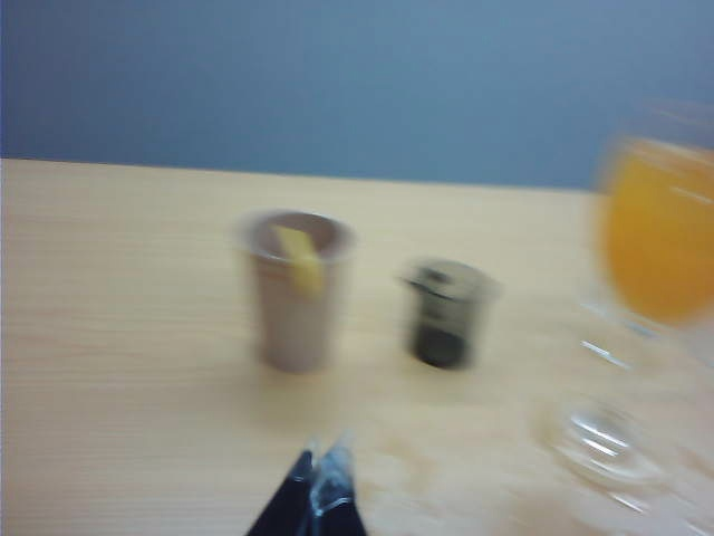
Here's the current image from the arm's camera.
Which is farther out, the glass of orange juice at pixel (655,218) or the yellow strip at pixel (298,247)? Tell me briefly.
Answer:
The yellow strip.
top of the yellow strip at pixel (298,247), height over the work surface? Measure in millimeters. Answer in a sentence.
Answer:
Its top is 108 mm up.
